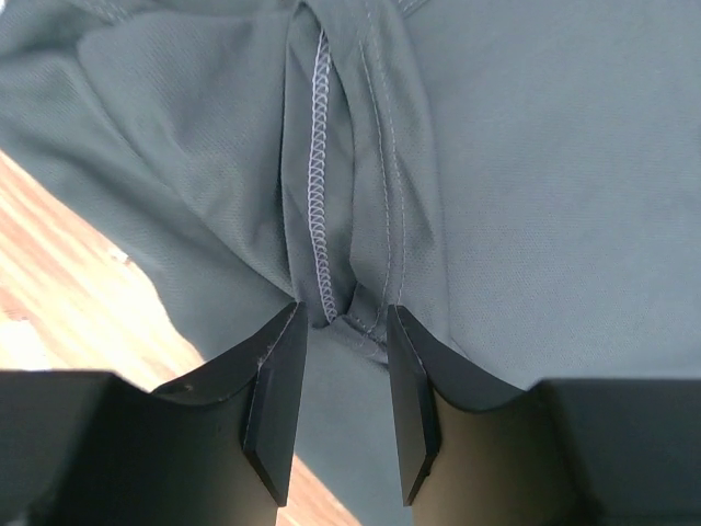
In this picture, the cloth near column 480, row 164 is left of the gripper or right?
right

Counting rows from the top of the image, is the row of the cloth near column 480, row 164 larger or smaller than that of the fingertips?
smaller

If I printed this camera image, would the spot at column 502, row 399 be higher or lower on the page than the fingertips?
lower

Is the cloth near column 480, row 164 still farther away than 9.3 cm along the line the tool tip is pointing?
no

